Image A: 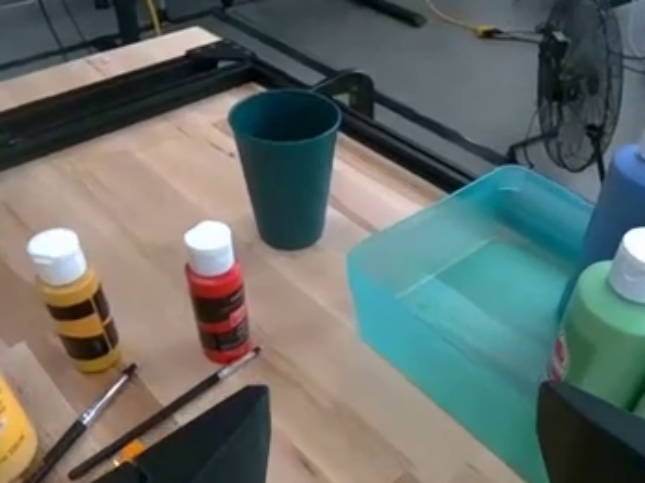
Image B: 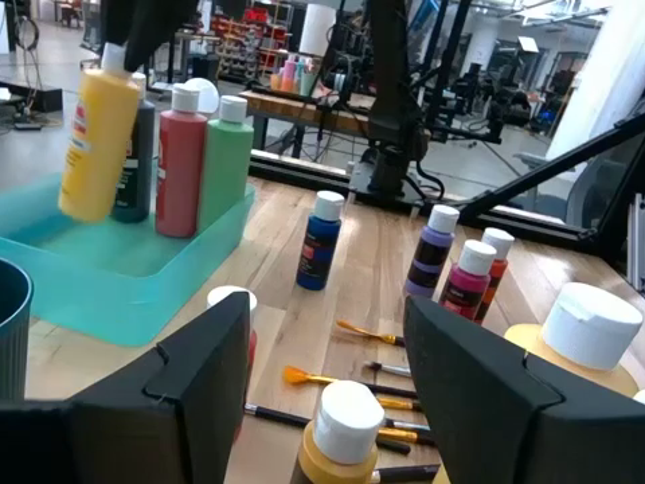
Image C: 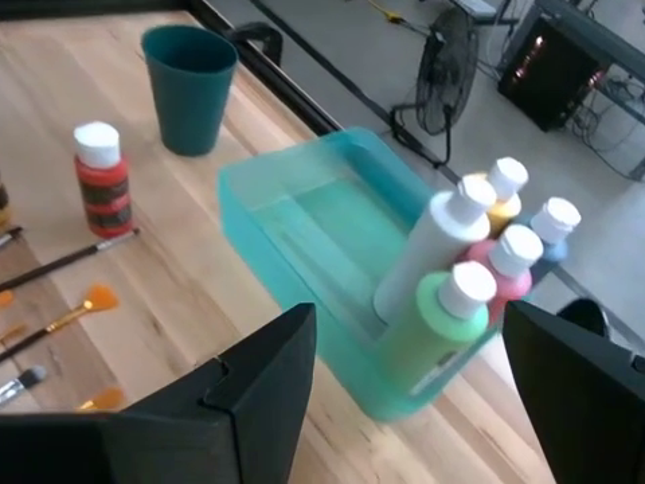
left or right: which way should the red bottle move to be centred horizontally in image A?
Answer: Right.
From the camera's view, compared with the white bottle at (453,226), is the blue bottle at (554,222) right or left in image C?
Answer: Right.
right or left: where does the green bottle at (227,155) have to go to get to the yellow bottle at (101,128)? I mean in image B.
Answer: Left.
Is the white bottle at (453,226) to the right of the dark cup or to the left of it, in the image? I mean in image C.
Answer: Right.
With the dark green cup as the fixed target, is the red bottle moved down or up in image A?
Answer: Up.
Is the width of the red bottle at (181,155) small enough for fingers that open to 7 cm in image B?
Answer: Yes.
